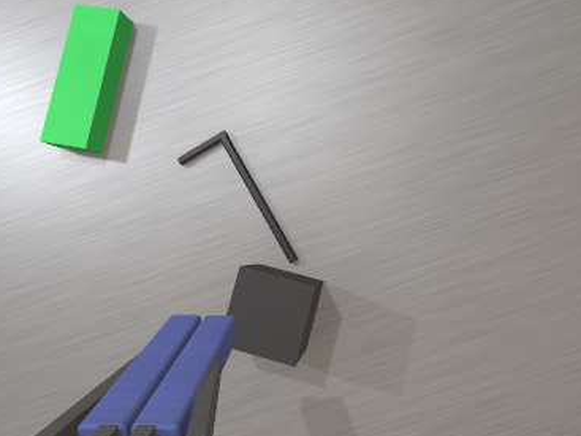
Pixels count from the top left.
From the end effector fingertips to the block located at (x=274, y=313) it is 5cm.
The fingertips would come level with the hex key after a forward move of 9cm.
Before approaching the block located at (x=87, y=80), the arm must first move 8cm to the left and 7cm up.
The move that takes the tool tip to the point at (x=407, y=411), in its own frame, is 6cm to the right, 7cm down and 6cm forward.
